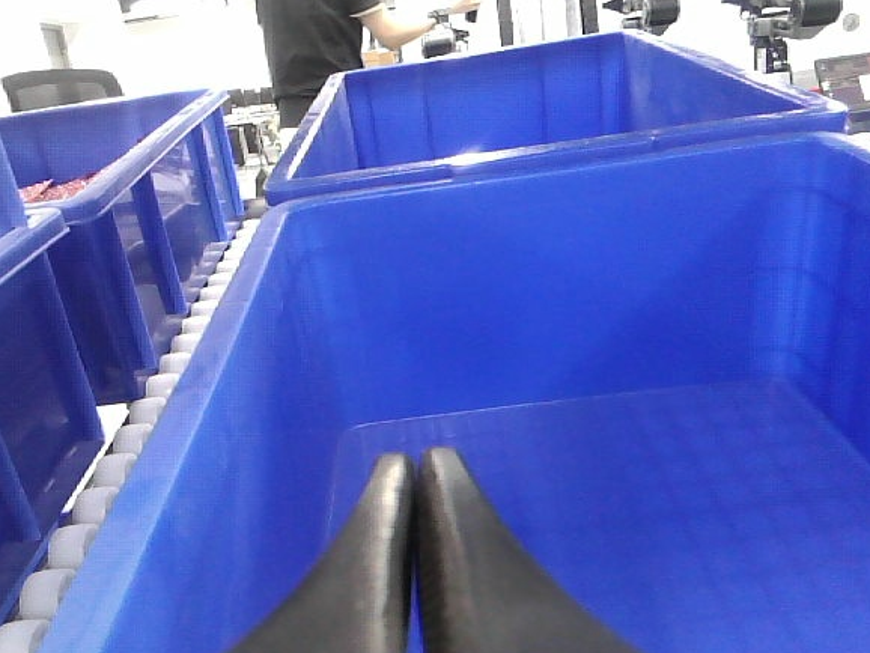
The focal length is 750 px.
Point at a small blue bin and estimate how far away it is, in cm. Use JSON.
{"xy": [610, 92], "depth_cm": 84.9}
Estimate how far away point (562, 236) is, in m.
0.446
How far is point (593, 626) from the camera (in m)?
0.071
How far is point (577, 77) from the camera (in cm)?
84.8
